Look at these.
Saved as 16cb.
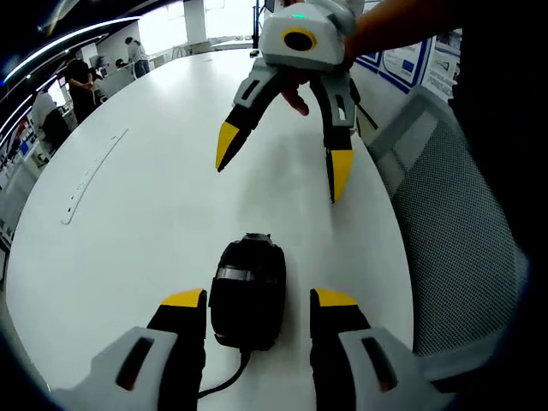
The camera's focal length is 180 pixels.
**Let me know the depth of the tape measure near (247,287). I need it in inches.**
around 3.6 in

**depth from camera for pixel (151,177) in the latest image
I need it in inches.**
around 9.7 in

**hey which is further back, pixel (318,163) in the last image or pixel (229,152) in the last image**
pixel (318,163) in the last image

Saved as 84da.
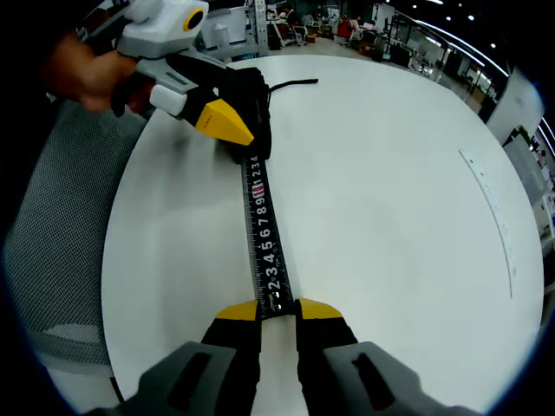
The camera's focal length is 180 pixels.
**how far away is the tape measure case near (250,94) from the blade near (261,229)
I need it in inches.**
around 4.5 in

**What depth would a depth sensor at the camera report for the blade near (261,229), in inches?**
around 5.2 in

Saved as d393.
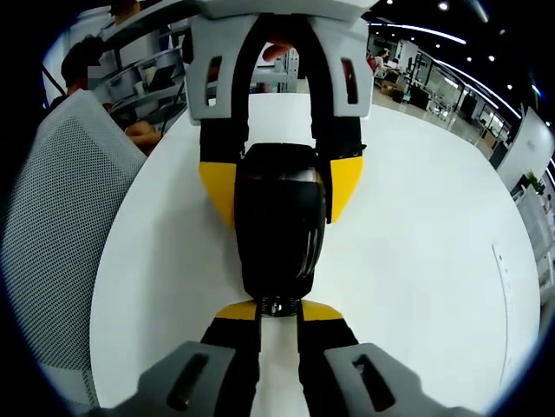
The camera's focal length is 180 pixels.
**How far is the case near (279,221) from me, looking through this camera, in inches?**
around 3.2 in

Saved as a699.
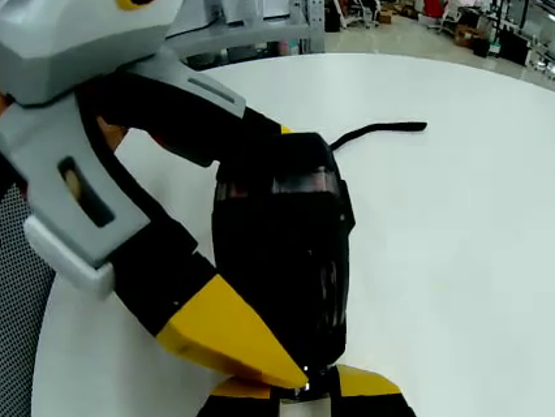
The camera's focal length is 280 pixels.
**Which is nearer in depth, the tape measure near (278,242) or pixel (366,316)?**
the tape measure near (278,242)

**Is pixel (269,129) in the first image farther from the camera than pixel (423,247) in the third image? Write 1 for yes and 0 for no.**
1

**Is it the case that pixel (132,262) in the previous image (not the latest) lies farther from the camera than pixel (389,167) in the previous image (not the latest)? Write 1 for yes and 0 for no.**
0

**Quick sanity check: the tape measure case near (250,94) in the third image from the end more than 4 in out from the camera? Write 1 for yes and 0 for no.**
1

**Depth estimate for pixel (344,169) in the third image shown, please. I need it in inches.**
around 3.8 in

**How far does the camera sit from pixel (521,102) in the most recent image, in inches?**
around 11.6 in

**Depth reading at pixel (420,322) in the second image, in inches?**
around 4.1 in

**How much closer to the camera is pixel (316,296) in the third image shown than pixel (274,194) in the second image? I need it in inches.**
1.6 in

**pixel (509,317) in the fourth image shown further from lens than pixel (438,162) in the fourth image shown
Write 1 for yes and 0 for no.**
0

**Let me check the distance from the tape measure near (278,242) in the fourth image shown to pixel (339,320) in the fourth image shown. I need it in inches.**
around 1.5 in

